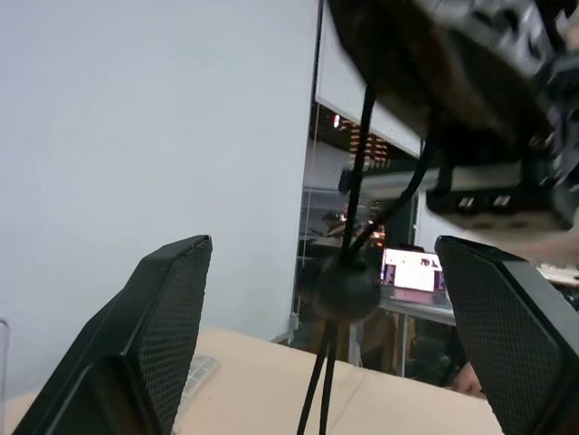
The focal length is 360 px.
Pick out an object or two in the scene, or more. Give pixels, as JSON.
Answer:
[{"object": "lit laptop screen", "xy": [411, 270]}]

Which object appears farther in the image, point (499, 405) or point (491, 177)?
point (491, 177)

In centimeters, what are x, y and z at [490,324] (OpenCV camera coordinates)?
(4.2, 2.2, 7.4)

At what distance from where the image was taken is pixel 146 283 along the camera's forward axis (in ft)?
0.231

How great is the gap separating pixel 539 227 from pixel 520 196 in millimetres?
22

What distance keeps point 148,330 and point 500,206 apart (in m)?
0.103

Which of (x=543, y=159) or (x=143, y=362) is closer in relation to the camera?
(x=143, y=362)

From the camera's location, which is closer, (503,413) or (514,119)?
(503,413)

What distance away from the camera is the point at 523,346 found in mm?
65

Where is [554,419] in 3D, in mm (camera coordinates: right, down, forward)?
(45, 34, 60)

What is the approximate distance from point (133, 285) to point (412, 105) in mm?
83

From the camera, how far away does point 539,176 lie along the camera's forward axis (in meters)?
0.102

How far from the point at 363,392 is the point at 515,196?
1.863 ft

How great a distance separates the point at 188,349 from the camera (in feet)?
0.275

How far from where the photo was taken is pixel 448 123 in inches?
4.10

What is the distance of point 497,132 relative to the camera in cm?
9.8

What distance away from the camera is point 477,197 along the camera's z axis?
0.112 meters

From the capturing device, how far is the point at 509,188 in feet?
0.349
